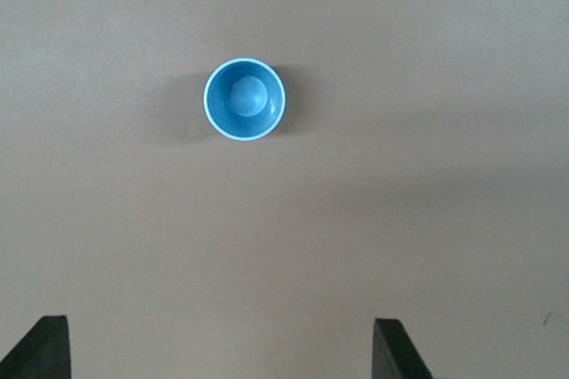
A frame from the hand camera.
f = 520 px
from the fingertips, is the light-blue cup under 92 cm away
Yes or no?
yes
